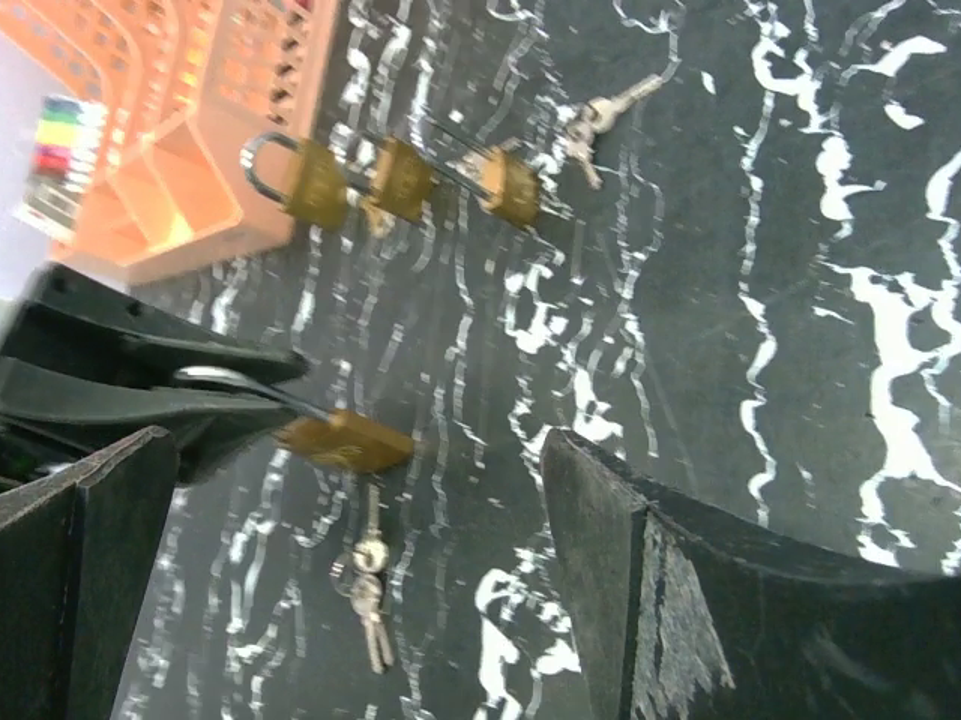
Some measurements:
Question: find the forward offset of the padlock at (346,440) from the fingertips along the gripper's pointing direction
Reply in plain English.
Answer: Still 88 millimetres.

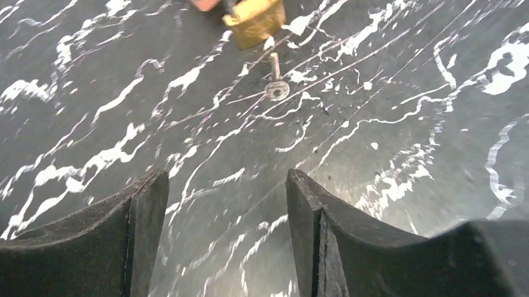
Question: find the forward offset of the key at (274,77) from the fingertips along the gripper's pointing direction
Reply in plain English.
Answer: Still 134 millimetres.

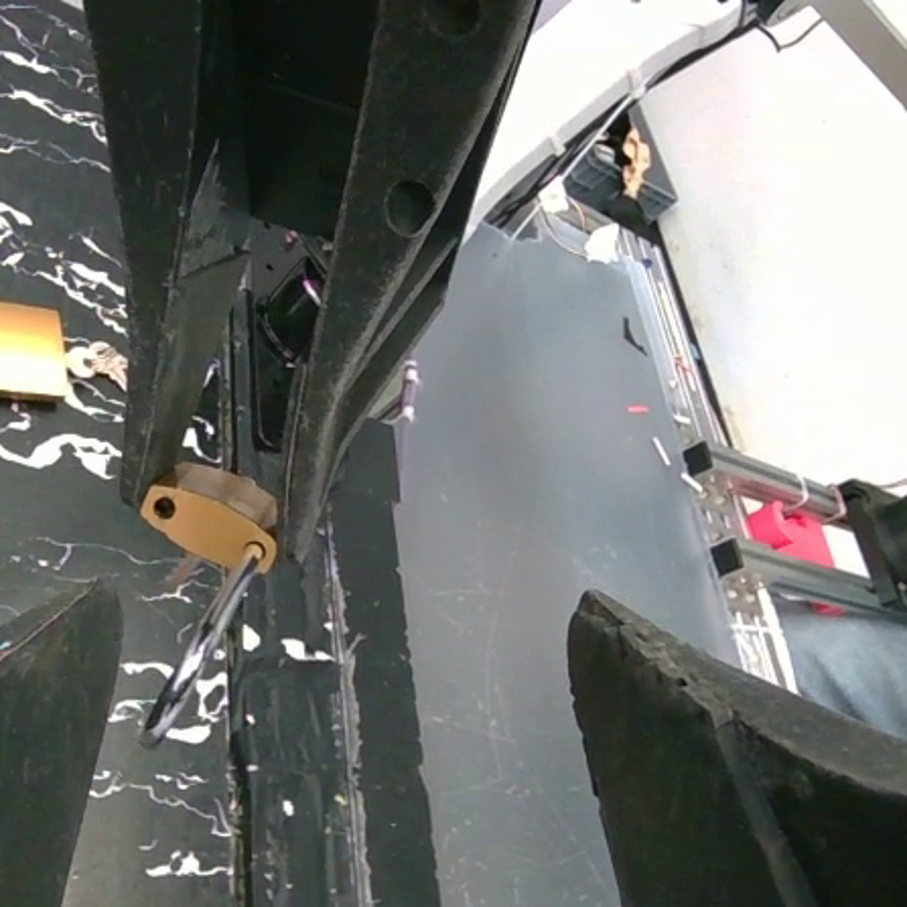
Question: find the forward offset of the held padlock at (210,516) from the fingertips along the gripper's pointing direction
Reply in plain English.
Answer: Still 32 millimetres.

